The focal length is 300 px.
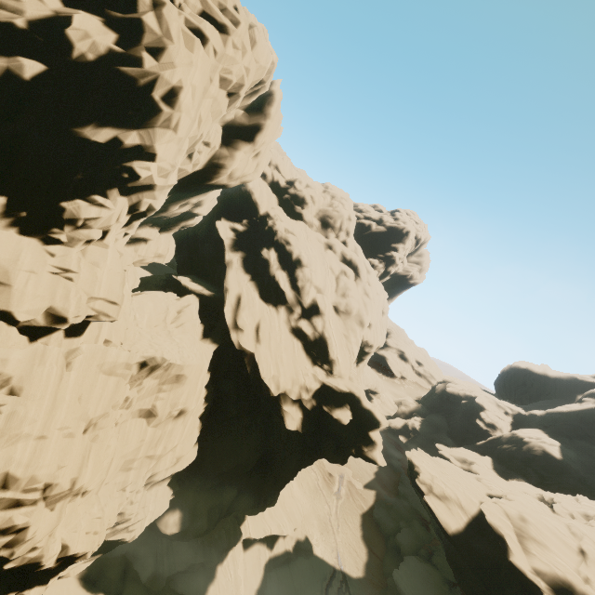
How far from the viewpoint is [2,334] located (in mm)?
11969

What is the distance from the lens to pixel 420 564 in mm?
37625

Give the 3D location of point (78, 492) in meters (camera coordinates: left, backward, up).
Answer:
(11.07, -15.05, -9.85)

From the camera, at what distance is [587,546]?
2730 cm

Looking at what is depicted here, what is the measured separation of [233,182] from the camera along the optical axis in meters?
22.8

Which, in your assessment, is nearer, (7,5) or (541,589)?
(7,5)

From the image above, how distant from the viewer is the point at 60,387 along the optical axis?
12.8 metres

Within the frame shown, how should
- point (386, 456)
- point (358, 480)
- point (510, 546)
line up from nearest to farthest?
point (510, 546), point (358, 480), point (386, 456)

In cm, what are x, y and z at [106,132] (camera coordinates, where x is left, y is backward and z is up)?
(855, -1332, 739)

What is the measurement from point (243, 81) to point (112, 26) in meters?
6.91

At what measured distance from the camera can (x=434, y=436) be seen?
6181 cm

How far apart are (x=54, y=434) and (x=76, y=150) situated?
12420mm

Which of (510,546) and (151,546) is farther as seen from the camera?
(510,546)

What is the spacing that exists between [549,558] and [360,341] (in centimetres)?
2477

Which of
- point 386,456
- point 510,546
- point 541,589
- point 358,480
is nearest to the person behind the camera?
point 541,589

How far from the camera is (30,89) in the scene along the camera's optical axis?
11.5 m

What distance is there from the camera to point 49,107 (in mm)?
11984

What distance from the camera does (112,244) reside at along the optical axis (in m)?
16.0

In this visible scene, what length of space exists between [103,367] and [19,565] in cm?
956

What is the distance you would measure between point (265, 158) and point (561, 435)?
66900 millimetres

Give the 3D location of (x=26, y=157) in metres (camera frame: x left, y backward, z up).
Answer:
(11.60, -12.73, 5.99)

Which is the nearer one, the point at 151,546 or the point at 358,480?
the point at 151,546

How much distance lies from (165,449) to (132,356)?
954 centimetres
